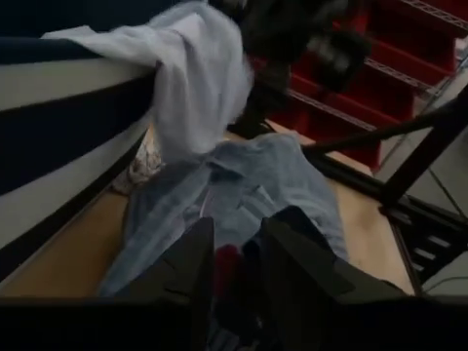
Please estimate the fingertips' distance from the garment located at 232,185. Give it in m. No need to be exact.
around 0.26 meters
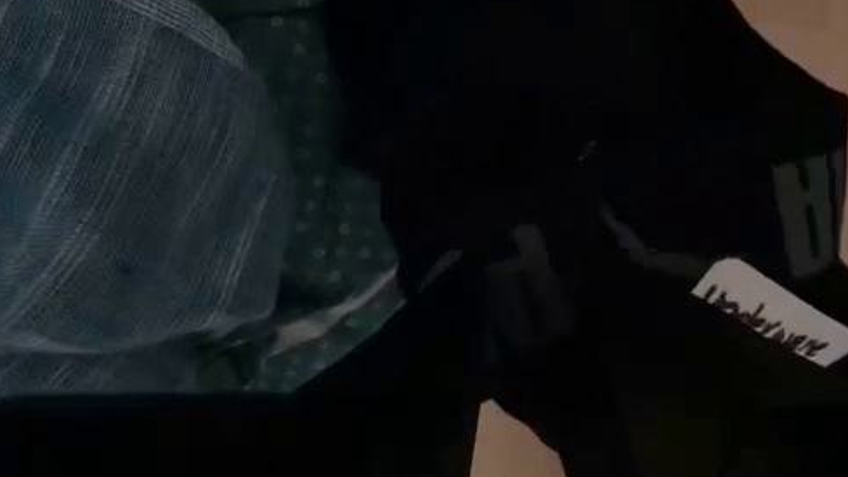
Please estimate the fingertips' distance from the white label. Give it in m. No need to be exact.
around 0.04 meters
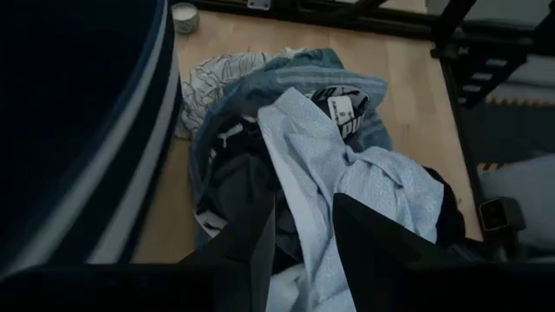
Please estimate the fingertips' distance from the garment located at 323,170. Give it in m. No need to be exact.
around 0.19 meters
